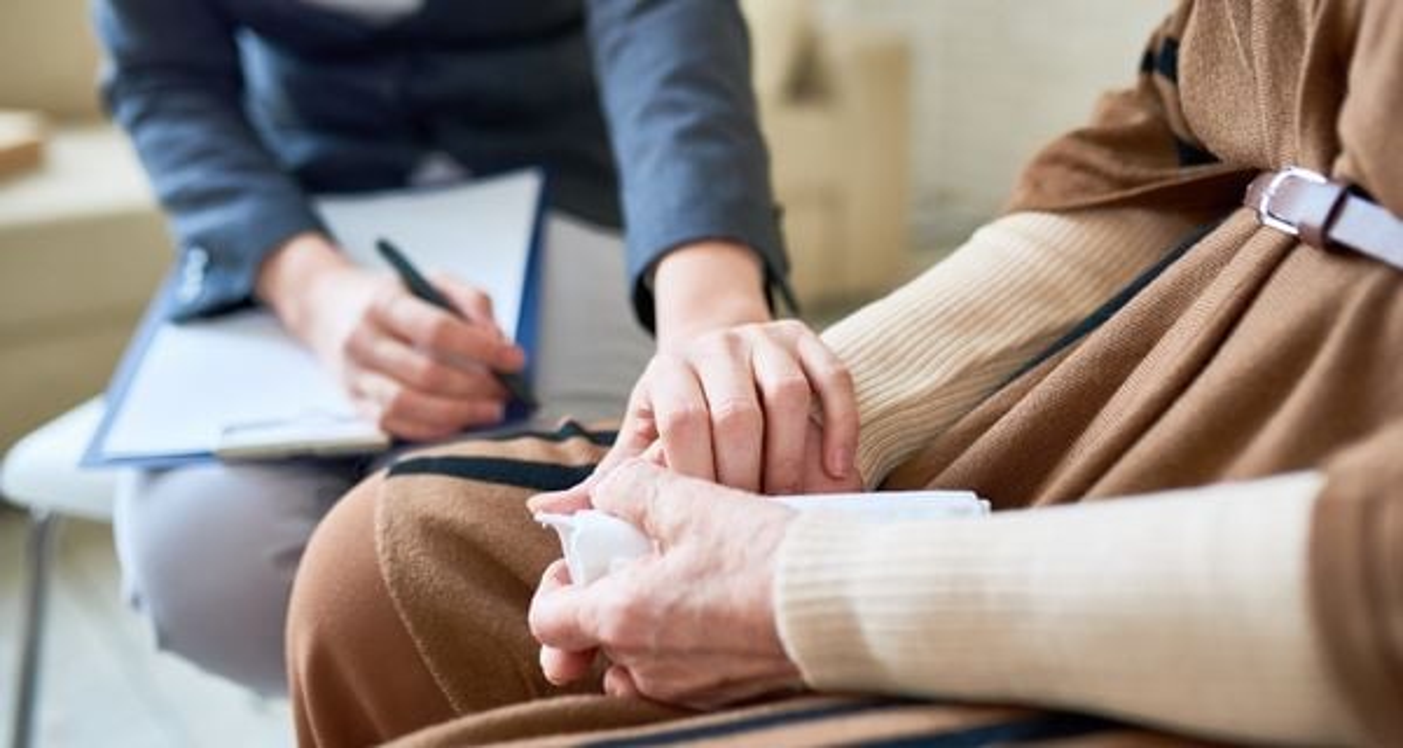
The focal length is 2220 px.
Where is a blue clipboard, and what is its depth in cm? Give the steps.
Pixel: (295, 426)
Edge pixels: (80, 463), (538, 281)
Size in the image = √((538 − 80)² + (463 − 281)²) = 493 px
Actual size ≈ 26.6 cm
Depth = focal length × actual size / size in the image = 2220 × 26.6 / 493 = 119.8 cm
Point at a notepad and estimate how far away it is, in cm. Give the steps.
Pixel: (277, 372)
Edge pixels: (85, 461), (538, 204)
Size in the image = √((538 − 85)² + (461 − 204)²) = 521 px
Actual size ≈ 29.9 cm
Depth = focal length × actual size / size in the image = 2220 × 29.9 / 521 = 127.4 cm
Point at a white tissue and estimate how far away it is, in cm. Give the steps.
Pixel: (630, 543)
Edge pixels: (564, 543), (985, 501)
Size in the image = √((985 − 564)² + (543 − 501)²) = 423 px
Actual size ≈ 17.6 cm
Depth = focal length × actual size / size in the image = 2220 × 17.6 / 423 = 92.4 cm
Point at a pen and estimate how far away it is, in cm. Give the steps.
Pixel: (450, 307)
Edge pixels: (377, 239), (534, 407)
Size in the image = √((534 − 377)² + (407 − 239)²) = 230 px
Actual size ≈ 12.8 cm
Depth = focal length × actual size / size in the image = 2220 × 12.8 / 230 = 123.5 cm
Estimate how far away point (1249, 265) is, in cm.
93.8
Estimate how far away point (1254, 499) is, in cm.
80.8
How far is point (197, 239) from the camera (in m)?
1.335
